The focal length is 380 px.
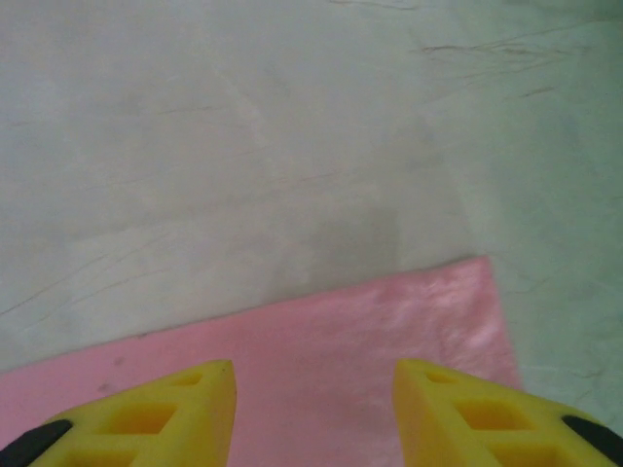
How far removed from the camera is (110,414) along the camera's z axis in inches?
2.61

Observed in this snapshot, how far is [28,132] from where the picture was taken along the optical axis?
15.1 centimetres

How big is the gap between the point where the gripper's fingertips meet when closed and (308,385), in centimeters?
4.8

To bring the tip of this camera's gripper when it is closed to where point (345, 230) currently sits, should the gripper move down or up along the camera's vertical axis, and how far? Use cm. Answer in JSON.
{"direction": "up", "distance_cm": 3.7}

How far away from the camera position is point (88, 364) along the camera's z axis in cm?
14.7

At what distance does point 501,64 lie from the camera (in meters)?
0.129

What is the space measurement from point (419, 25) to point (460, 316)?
102mm

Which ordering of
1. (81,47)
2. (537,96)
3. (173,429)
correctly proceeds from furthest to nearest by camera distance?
(81,47), (537,96), (173,429)

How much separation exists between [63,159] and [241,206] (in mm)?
75

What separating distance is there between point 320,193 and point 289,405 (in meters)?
0.077

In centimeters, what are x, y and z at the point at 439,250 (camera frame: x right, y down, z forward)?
(4.6, 0.5, 13.2)

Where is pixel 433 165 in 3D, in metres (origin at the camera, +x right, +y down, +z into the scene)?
(0.044, -0.024, 0.132)

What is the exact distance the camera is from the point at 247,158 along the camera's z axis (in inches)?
5.52

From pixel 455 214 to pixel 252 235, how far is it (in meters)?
0.072

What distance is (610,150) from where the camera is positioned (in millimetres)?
125

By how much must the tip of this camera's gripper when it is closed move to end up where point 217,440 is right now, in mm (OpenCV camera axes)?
(-20, 7, -14)

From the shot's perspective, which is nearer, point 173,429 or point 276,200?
point 173,429

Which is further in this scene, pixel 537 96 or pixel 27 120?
pixel 27 120

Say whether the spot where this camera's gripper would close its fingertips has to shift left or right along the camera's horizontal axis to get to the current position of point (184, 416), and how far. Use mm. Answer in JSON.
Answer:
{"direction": "left", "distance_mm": 22}

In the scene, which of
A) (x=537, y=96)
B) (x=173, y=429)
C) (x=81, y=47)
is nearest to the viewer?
(x=173, y=429)

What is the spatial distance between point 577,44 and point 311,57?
0.089 metres

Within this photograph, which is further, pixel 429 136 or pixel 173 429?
pixel 429 136

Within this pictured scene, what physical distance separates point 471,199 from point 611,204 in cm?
4.5

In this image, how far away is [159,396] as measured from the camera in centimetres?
7.2

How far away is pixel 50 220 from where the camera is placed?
150mm

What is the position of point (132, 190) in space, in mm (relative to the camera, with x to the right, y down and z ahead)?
(-67, -17, 145)

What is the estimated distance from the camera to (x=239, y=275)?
0.140 meters
